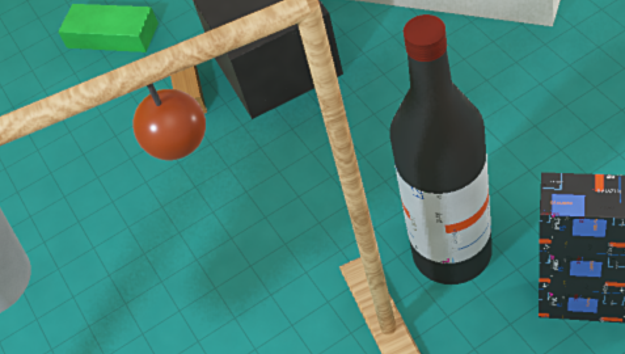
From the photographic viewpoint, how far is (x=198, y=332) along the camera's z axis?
0.926m

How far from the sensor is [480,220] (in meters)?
0.841

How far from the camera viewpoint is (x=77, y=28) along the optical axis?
1157 millimetres

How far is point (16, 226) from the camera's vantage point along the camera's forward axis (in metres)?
1.039

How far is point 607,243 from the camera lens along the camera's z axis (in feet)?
2.472

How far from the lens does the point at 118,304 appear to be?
3.149 ft
